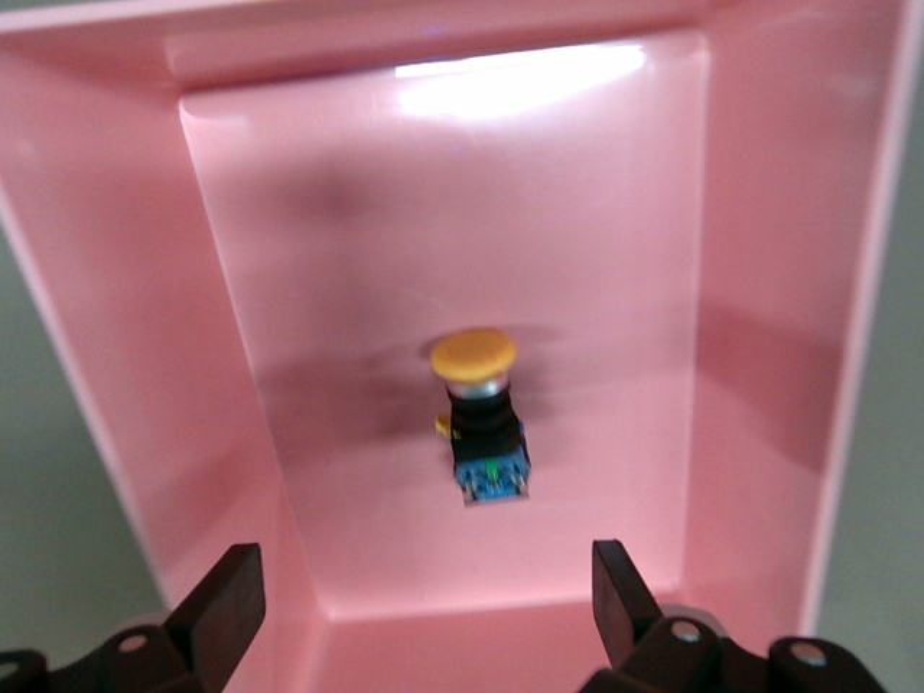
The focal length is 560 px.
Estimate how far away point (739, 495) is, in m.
0.25
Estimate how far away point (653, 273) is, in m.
0.26
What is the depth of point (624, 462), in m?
0.30
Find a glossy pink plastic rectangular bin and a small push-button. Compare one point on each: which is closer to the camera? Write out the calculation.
Glossy pink plastic rectangular bin: at (780, 288), depth ≈ 19.8 cm
Small push-button: at (481, 413), depth ≈ 25.9 cm
Comparison: 19.8 < 25.9
Answer: glossy pink plastic rectangular bin
